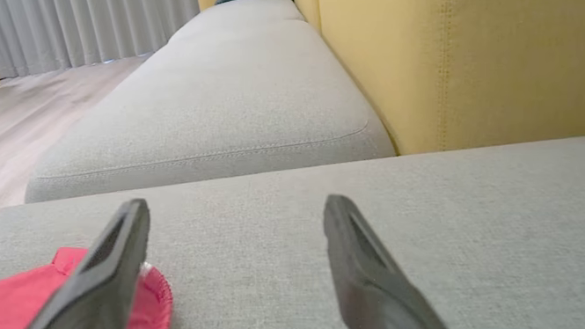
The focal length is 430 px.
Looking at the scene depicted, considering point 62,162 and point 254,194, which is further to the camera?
point 62,162

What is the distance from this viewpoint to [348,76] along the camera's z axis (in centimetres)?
91.6

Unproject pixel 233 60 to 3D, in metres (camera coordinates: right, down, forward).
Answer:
(-0.131, -0.231, 0.958)

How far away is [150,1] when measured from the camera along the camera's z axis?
346.5 centimetres

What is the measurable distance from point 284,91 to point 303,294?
1.679 ft

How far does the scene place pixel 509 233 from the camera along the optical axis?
0.290 m

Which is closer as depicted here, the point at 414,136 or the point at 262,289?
the point at 262,289

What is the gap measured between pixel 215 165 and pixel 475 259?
38.9 centimetres

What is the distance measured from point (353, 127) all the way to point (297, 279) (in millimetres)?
390

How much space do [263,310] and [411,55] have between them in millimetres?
425

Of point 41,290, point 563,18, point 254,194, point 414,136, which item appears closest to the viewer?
point 41,290

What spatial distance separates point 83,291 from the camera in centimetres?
7.6

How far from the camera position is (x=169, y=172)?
1.932 feet

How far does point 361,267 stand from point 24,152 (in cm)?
201.5

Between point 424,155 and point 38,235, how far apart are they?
36.7 cm

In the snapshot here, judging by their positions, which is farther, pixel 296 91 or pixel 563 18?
pixel 296 91

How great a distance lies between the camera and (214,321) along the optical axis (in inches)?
9.34

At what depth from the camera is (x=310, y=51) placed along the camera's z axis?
40.27 inches

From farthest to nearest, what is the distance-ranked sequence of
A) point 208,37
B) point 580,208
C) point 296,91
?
1. point 208,37
2. point 296,91
3. point 580,208

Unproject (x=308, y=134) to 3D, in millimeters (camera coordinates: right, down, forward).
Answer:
(21, -42, 609)

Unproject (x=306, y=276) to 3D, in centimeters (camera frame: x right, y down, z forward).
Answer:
(0.8, 6.8, 26.4)

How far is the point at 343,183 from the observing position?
15.07 inches

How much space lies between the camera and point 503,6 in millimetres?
483
